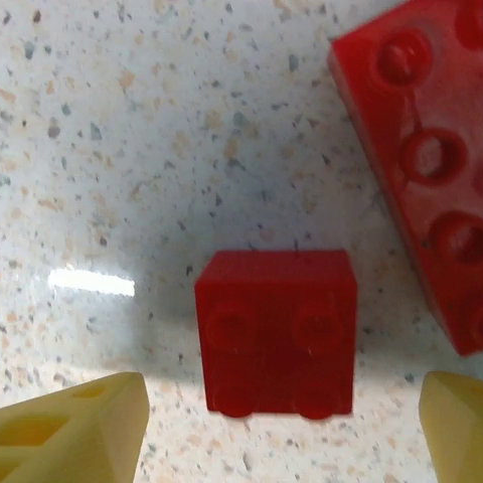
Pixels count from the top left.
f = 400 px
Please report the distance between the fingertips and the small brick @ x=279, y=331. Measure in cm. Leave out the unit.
2.5
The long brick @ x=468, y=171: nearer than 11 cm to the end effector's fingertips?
Yes.
